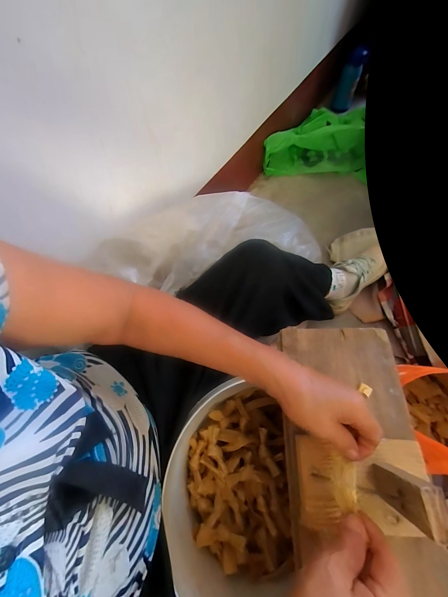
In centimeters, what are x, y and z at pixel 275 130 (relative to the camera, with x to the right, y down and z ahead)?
(18.2, -58.9, 85.2)

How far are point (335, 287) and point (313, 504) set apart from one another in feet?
1.49

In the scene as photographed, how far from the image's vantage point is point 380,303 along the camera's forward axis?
0.68 metres

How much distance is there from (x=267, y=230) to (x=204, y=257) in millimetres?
163

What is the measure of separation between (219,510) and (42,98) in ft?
2.24

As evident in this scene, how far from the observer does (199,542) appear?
1.179 feet

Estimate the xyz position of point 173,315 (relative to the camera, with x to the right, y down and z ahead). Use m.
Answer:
(-0.057, 0.019, 0.275)

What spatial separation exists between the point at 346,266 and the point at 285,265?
0.998 feet

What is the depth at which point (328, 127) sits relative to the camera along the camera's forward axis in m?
0.86

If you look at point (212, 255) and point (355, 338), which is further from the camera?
point (212, 255)

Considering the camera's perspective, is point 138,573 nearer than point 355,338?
Yes

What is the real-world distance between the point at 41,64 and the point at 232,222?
0.34 m

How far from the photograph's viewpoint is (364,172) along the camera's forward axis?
0.93m

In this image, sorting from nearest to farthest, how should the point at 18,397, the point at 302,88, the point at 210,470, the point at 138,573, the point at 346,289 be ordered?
the point at 18,397
the point at 138,573
the point at 210,470
the point at 346,289
the point at 302,88

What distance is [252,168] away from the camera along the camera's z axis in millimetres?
875

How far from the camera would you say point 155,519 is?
282 mm

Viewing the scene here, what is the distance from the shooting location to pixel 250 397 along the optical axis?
0.48 metres

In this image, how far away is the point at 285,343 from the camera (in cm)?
35.7

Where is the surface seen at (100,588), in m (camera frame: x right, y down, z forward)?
(-0.107, 0.251, 0.211)

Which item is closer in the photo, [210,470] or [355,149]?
[210,470]

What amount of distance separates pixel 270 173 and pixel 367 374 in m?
0.82

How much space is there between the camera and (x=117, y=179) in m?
0.58

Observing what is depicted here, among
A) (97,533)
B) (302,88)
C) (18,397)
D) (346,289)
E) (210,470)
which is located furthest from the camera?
(302,88)
